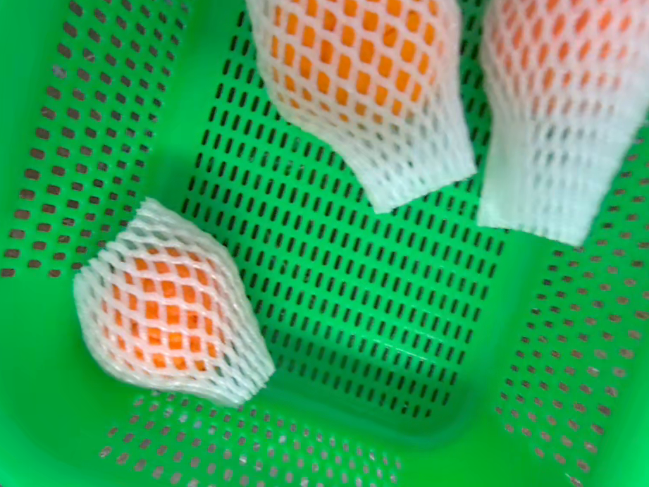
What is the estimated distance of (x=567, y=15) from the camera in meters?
0.18

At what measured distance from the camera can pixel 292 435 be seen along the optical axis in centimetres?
22.6

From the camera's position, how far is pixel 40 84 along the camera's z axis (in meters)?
0.17

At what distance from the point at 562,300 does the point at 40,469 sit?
0.22 meters

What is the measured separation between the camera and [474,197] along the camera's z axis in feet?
0.83

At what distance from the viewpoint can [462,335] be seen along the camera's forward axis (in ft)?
0.82

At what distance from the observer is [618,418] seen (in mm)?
165

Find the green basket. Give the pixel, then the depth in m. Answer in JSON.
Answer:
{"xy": [3, 429], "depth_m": 0.163}

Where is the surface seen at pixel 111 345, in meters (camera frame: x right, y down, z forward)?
(-0.086, 0.040, 0.190)

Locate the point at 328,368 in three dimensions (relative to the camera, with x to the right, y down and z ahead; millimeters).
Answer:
(2, 65, 253)

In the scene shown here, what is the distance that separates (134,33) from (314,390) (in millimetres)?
180

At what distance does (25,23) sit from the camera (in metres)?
0.16

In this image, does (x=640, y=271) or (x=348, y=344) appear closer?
(x=640, y=271)

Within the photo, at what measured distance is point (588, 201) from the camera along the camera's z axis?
0.20 m

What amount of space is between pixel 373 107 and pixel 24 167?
0.427 ft

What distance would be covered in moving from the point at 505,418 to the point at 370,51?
167 millimetres

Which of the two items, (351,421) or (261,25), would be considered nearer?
(261,25)

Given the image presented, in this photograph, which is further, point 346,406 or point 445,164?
point 346,406
